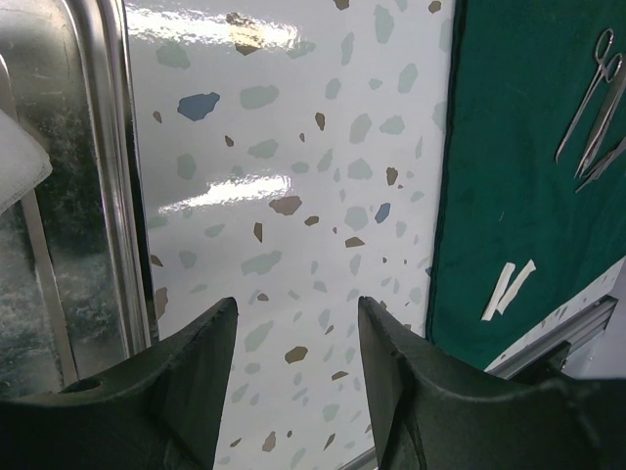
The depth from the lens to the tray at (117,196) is 17 cm.
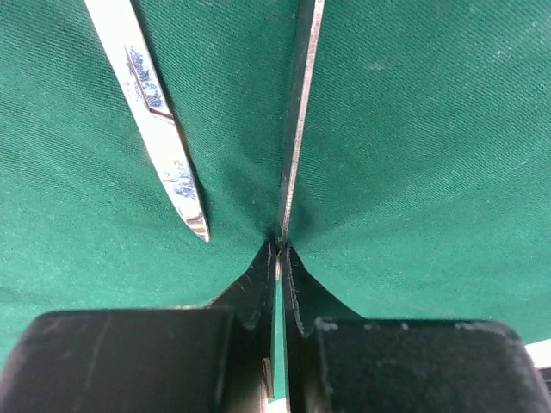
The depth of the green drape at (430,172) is 12 cm.
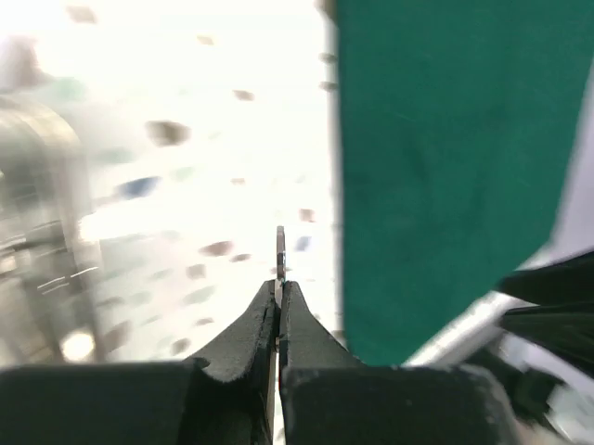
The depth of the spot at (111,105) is 20 cm.
